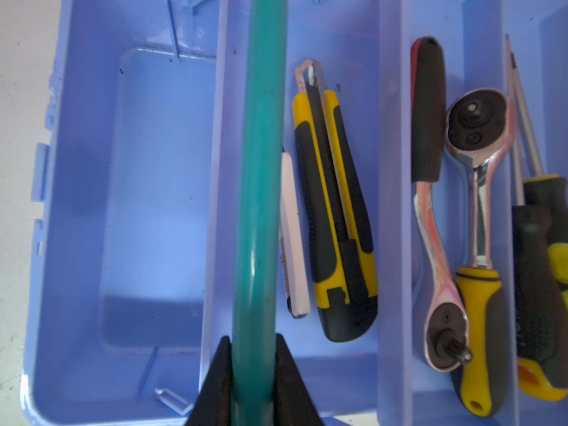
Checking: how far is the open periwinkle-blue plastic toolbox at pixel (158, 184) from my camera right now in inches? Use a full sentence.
From the viewpoint of this photo, the open periwinkle-blue plastic toolbox at pixel (158, 184) is 7.8 inches away.
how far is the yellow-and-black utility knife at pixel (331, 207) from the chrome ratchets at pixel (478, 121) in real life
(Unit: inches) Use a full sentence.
The chrome ratchets at pixel (478, 121) and the yellow-and-black utility knife at pixel (331, 207) are 3.1 inches apart.
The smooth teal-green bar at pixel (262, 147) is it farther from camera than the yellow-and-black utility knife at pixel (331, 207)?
No
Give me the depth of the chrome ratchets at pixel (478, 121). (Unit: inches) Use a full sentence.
The depth of the chrome ratchets at pixel (478, 121) is 5.3 inches.
